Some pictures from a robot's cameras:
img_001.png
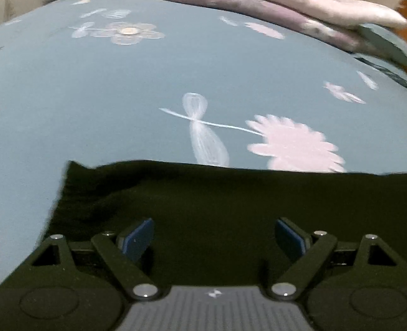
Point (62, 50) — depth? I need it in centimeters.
39.0 cm or so.
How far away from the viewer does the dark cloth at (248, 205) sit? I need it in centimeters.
That's 21.1 cm.
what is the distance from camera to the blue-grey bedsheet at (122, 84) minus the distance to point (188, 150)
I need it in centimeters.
6.7 cm farther.
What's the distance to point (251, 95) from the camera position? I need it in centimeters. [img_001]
I'd estimate 36.8 cm.
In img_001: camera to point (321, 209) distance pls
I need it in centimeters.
Somewhere near 22.2 cm.
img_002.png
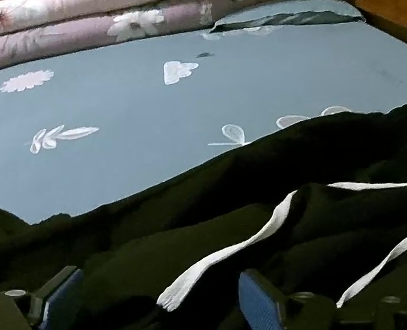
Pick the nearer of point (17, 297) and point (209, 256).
Going with point (17, 297).
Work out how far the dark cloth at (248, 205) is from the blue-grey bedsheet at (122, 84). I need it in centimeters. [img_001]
Around 25.5 cm.
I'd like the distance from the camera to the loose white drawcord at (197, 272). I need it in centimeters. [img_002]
About 20.5 cm.
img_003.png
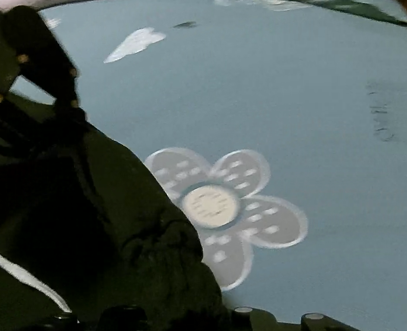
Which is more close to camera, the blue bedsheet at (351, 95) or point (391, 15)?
The blue bedsheet at (351, 95), it seems.
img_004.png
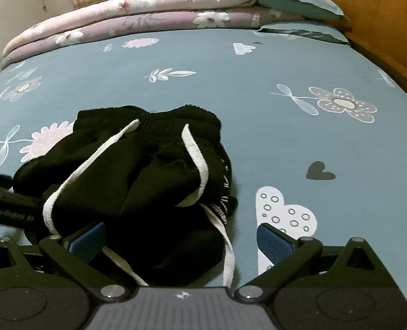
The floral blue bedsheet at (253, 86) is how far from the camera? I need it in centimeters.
45.8 cm.
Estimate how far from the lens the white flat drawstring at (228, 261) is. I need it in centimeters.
Somewhere near 19.4 cm.
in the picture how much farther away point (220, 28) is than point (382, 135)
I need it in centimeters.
by 58.5 cm
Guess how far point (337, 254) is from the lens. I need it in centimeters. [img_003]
The camera is 21.9 cm from point (337, 254).
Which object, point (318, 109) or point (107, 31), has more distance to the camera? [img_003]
Point (107, 31) is farther.
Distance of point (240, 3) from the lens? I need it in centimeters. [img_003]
63.7 cm, roughly.
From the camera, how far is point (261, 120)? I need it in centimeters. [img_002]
I'd say 53.1 cm.
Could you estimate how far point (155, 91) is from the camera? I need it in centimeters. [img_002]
Point (155, 91) sits about 66.4 cm away.
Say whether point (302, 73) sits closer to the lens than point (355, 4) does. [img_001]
yes
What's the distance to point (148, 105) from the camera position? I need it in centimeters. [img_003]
Maybe 36.4 cm.
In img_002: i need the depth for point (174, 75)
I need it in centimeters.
71.7 cm or so.
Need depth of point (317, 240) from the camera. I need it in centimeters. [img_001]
9.5 cm from the camera.
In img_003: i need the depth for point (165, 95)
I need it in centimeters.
Around 37.8 cm.
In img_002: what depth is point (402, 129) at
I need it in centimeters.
Around 35.6 cm.
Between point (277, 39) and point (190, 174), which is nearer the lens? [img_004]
Point (190, 174) is closest.
